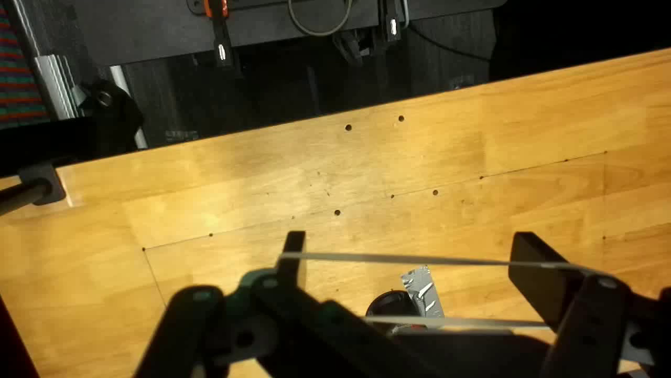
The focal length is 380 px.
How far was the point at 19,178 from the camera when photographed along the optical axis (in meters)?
0.542

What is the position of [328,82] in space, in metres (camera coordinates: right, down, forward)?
(-0.030, -0.402, 1.416)

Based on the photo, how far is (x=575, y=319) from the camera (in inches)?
3.58

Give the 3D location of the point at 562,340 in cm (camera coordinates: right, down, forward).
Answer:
(4.9, 3.2, 8.4)

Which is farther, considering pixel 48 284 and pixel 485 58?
pixel 485 58

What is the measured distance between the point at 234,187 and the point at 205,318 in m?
0.496

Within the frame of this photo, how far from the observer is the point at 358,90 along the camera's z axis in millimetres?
1438

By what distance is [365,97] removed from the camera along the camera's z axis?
57.04 inches

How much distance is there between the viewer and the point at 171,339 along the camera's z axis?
9.0 cm

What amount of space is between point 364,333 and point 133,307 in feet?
2.121

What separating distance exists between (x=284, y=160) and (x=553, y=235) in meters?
0.466

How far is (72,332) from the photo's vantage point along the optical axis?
62.2cm

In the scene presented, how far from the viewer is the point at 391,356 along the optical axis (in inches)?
2.98

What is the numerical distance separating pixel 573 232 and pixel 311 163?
45.9cm

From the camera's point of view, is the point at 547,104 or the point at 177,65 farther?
the point at 177,65

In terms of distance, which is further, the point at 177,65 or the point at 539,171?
the point at 177,65

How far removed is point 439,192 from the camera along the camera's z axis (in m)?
0.608

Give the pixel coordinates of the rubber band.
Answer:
[403, 259]
